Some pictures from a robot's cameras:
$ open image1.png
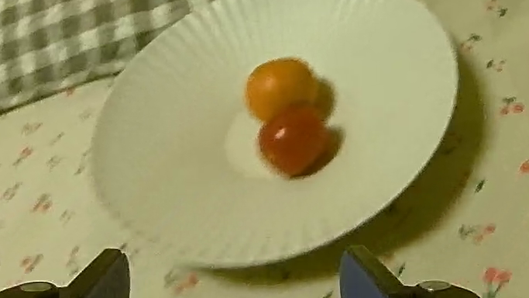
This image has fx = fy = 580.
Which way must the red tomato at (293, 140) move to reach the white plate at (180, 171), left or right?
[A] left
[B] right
A
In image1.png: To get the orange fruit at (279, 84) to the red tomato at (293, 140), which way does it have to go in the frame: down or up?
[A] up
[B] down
B
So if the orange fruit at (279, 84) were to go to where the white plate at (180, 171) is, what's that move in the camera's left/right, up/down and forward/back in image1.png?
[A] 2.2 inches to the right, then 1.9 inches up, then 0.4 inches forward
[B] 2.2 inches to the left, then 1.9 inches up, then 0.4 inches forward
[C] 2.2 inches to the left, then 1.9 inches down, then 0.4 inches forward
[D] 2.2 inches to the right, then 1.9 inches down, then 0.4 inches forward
C
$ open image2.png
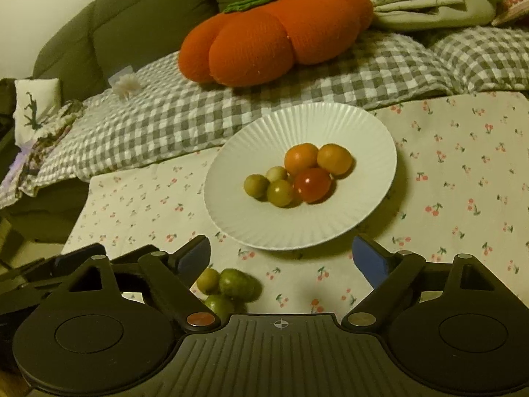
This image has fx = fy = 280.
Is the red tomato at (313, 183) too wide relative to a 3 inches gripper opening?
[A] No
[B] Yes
A
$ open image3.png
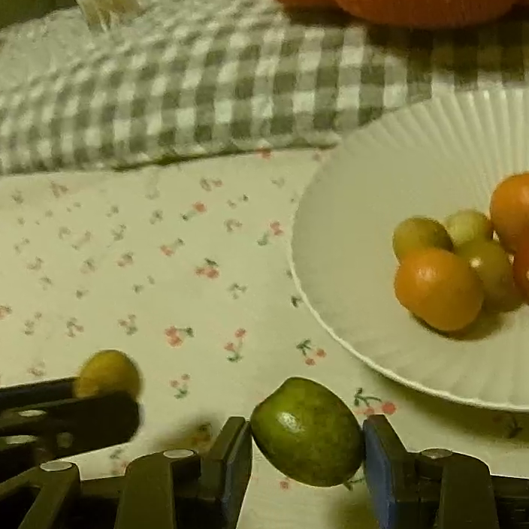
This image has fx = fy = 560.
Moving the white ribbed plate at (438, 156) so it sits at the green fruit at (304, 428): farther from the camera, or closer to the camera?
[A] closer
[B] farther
A
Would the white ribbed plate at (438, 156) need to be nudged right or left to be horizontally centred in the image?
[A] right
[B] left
B
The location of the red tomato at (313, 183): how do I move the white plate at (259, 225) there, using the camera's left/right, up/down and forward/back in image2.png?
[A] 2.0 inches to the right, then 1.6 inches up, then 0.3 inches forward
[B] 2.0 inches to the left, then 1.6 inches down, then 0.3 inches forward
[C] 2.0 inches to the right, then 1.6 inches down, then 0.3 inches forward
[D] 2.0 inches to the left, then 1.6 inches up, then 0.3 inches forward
A
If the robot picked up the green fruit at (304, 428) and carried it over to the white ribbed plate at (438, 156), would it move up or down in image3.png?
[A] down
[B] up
B
